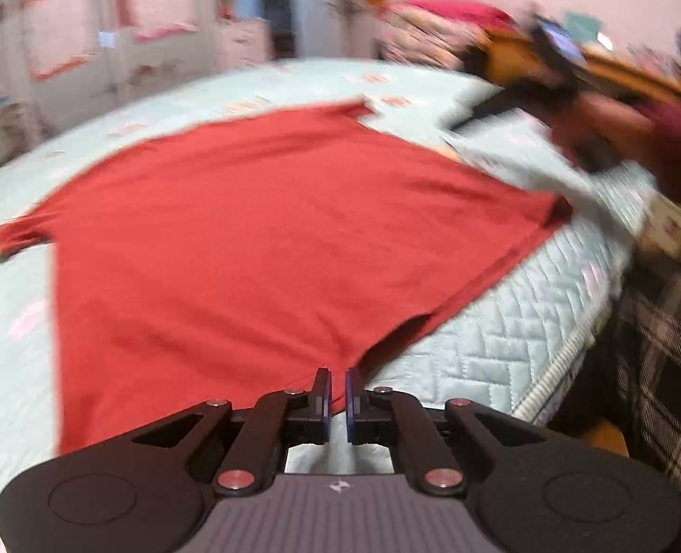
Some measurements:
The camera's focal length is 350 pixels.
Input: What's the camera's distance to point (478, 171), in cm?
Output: The camera sees point (478, 171) at a depth of 35cm.
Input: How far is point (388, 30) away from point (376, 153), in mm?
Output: The direct distance between point (388, 30) and point (376, 153) works out to 1851mm.
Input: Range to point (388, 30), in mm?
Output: Seen from the camera, point (388, 30) lies at a depth of 1686mm.
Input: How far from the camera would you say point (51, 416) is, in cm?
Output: The camera is separated from point (51, 416) by 15cm.
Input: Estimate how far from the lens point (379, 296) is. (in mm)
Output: The distance from the camera to point (379, 296) is 213mm.
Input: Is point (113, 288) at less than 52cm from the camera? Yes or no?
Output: Yes.
